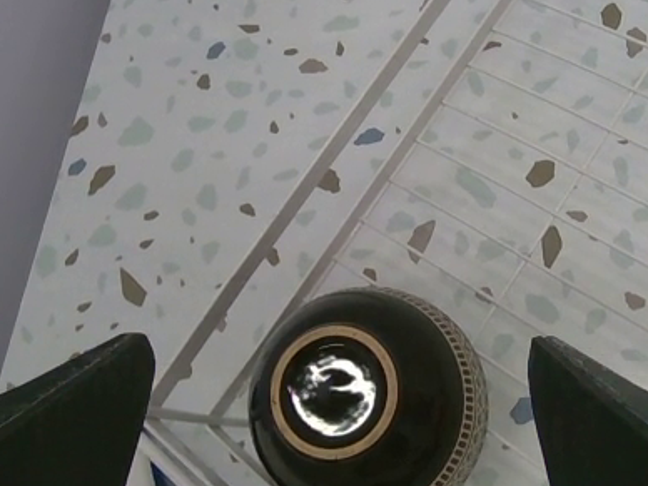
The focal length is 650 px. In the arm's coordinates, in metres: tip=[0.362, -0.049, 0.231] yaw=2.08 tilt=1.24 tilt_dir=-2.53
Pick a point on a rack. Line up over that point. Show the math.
Rack: pixel (498, 157)
Where the gripper would land: (434, 419)
Error right in the picture: about 0.029 m
Error up in the picture: about 0.161 m
Picture right, in the arm's axes = (cos(yaw), sin(yaw)) = (cos(2.08), sin(2.08)) = (-0.487, 0.873)
Picture up, in the arm's axes = (-sin(yaw), cos(yaw)) = (-0.873, -0.487)
Move = error right * picture right + error up * picture up = 0.029 * (-0.487, 0.873) + 0.161 * (-0.873, -0.487) = (-0.155, -0.053) m
Goal = tip + move = (0.362, -0.049) + (-0.155, -0.053) = (0.207, -0.102) m
Length of the move = sqrt((-0.155)^2 + (-0.053)^2) = 0.164 m
Lined up before moving (within 0.02 m)? 0.164 >= 0.02, so no
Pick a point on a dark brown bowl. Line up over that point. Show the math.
Dark brown bowl: pixel (368, 406)
Where the gripper would land: (434, 419)
Error right in the picture: about -0.023 m
Error up in the picture: about 0.004 m
Picture right, in the arm's axes = (cos(yaw), sin(yaw)) = (cos(2.08), sin(2.08)) = (-0.487, 0.873)
Picture up, in the arm's axes = (-sin(yaw), cos(yaw)) = (-0.873, -0.487)
Move = error right * picture right + error up * picture up = -0.023 * (-0.487, 0.873) + 0.004 * (-0.873, -0.487) = (0.008, -0.022) m
Goal = tip + move = (0.362, -0.049) + (0.008, -0.022) = (0.370, -0.071) m
Length of the move = sqrt(0.008^2 + (-0.022)^2) = 0.023 m
Lined up before moving (within 0.02 m)? 0.023 >= 0.02, so no
